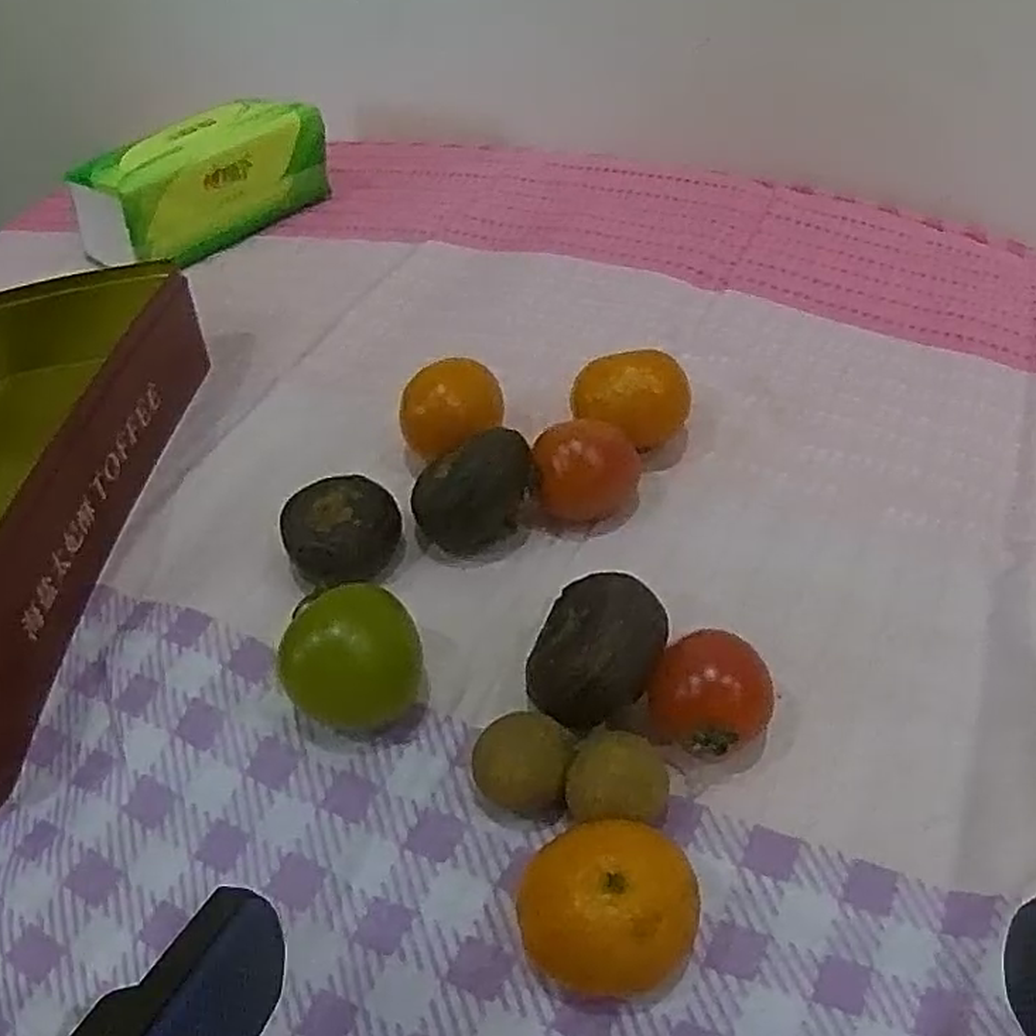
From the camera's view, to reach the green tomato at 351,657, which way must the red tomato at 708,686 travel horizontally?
left
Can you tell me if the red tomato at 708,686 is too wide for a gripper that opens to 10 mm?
yes
